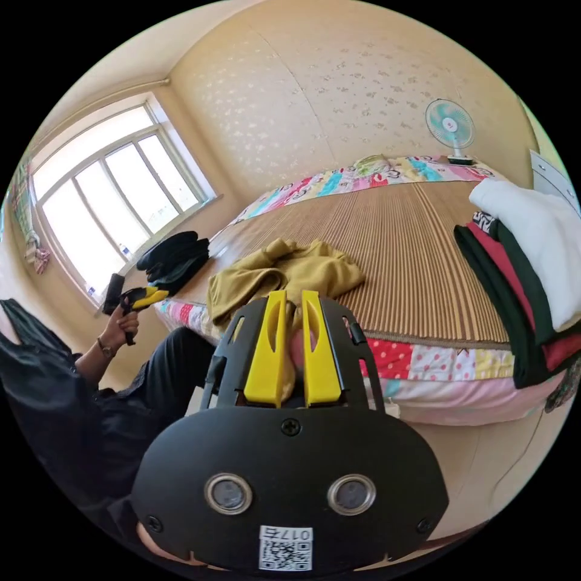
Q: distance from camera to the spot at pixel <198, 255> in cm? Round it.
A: around 106cm
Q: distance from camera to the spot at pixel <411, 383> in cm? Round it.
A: around 21cm
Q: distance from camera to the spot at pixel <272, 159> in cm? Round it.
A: around 170cm
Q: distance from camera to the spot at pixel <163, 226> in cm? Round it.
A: around 176cm
